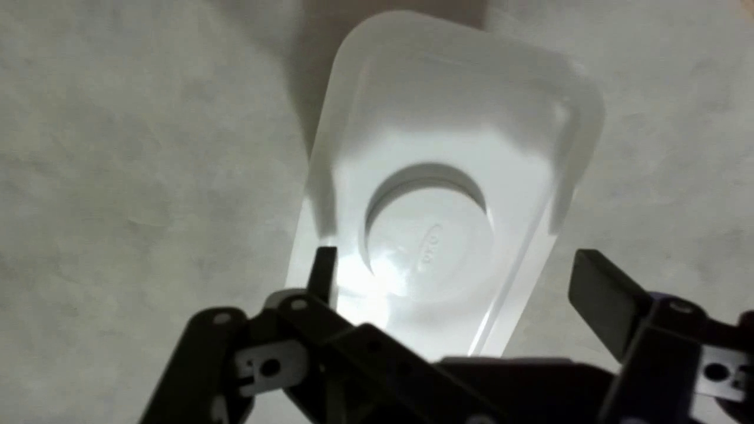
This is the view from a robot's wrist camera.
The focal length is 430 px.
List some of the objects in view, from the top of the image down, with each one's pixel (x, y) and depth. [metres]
white plastic tray: [448, 159]; 0.170 m
white round lid: [427, 239]; 0.180 m

